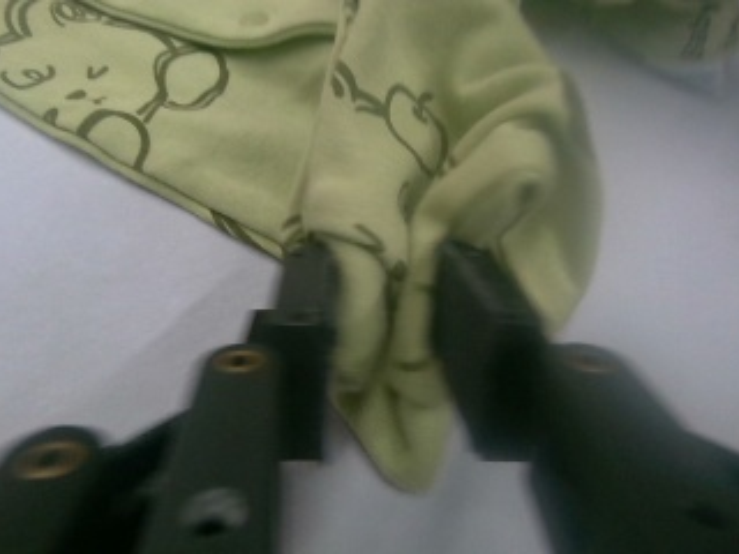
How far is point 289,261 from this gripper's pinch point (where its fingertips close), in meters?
0.028

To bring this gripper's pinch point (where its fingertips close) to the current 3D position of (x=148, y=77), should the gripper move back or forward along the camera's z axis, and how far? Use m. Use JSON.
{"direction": "forward", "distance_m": 0.024}

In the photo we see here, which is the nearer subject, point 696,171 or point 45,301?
point 45,301

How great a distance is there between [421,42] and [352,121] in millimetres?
29

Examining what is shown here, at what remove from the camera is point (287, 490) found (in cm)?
9.7

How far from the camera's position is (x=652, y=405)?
6.5 cm

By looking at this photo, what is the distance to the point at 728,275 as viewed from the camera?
0.159 metres

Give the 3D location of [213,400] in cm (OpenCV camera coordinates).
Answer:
(-1.9, 1.5, 6.0)

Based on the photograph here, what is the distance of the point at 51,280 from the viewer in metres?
0.108

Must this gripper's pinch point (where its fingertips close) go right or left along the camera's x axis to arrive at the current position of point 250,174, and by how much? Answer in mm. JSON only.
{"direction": "left", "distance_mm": 32}

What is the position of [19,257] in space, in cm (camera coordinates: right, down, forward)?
(-8.0, -0.5, 10.8)

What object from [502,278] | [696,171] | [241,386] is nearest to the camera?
[241,386]

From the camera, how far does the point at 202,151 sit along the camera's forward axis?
0.419 ft

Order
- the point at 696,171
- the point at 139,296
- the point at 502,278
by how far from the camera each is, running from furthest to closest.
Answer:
1. the point at 696,171
2. the point at 139,296
3. the point at 502,278

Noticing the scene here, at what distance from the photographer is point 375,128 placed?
107 mm

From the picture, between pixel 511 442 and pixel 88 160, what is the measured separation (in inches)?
4.69

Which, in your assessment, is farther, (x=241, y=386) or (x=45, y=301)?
(x=45, y=301)

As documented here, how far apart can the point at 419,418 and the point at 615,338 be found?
7.4 cm

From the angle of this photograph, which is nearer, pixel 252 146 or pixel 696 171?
pixel 252 146

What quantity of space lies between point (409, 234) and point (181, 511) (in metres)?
0.070

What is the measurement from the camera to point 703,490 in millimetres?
52

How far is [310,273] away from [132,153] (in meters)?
0.069

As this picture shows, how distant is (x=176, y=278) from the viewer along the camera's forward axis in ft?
0.375

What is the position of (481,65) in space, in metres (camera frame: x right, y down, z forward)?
(0.025, -0.048, 0.116)

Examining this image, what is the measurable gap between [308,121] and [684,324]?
0.120 meters

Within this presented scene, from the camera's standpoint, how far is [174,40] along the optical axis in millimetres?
144

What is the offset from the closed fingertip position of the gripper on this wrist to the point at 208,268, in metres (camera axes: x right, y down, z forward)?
(-0.039, -0.009, 0.003)
